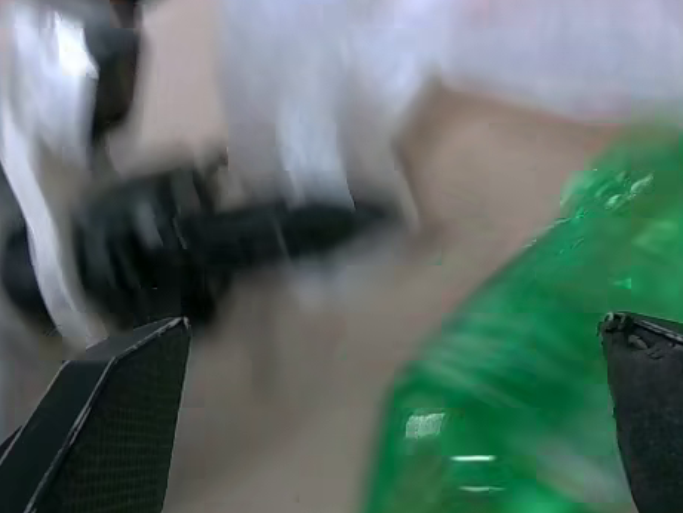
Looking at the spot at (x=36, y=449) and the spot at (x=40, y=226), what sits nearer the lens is the spot at (x=36, y=449).
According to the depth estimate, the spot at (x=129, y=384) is 7.4 centimeters from the camera.
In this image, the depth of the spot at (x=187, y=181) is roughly 19.6 centimeters.
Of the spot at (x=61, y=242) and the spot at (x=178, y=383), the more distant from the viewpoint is the spot at (x=61, y=242).
